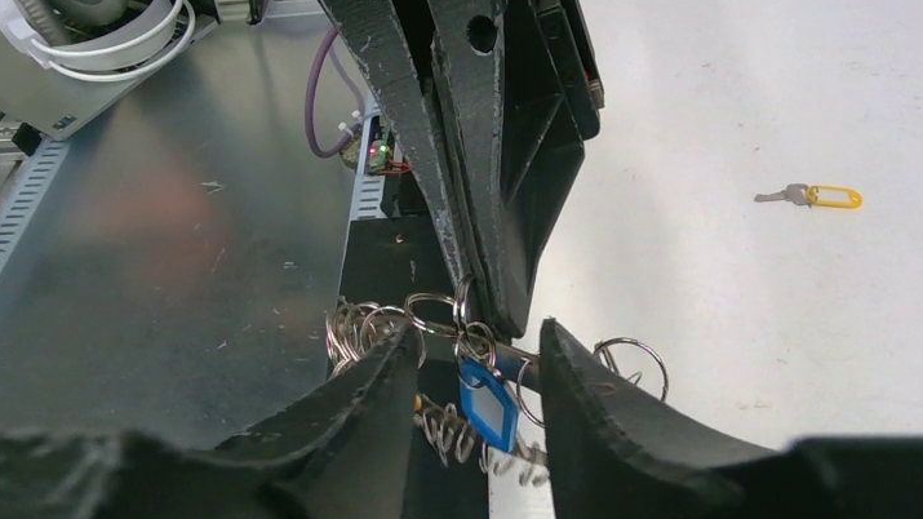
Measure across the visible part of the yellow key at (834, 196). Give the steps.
True size ≈ 4.8 cm
Endpoints: (808, 194), (862, 199)
Size in the image = √((862 - 808)² + (199 - 194)²) = 54 px
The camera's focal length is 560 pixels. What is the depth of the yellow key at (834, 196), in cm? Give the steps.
Depth = focal length × true size / size in the image = 560 × 4.8 / 54 = 49.8 cm
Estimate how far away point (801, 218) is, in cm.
48.9
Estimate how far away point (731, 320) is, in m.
0.440
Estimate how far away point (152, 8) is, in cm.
62.2
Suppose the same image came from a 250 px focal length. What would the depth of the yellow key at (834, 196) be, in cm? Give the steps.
Depth = focal length × true size / size in the image = 250 × 4.8 / 54 = 22.2 cm
